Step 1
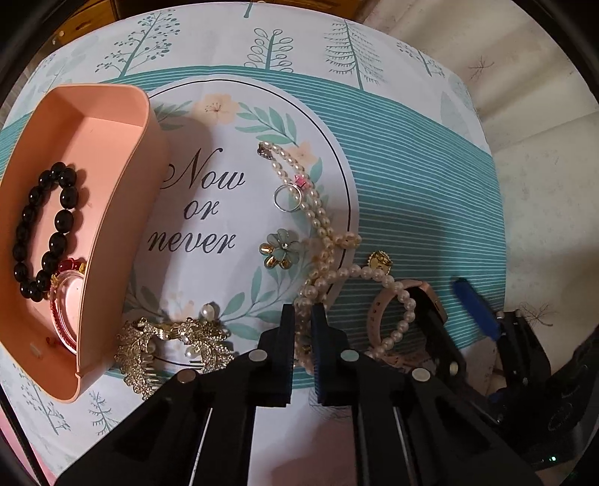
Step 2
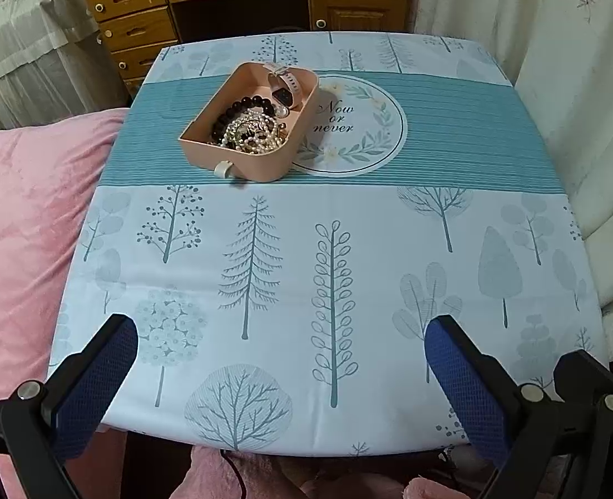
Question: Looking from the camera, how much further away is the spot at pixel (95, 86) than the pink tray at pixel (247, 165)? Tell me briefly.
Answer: 753 mm.

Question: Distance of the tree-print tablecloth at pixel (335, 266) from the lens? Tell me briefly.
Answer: About 350 mm.

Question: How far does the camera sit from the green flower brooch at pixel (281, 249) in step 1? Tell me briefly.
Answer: 132 mm or so.

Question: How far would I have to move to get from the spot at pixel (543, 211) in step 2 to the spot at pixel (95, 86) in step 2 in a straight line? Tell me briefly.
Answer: About 1556 mm.

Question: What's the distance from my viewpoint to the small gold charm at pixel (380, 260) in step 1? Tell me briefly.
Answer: The small gold charm at pixel (380, 260) in step 1 sits about 144 mm away.

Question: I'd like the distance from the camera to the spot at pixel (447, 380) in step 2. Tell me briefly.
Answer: About 96 mm from the camera.

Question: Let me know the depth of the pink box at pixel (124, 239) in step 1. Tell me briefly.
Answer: Approximately 93 mm.

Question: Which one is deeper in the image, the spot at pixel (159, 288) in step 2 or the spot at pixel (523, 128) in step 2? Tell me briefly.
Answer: The spot at pixel (523, 128) in step 2 lies farther out.

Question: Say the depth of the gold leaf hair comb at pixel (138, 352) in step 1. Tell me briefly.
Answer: Close to 97 mm.

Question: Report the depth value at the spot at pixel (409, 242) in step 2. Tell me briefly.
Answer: About 358 mm.

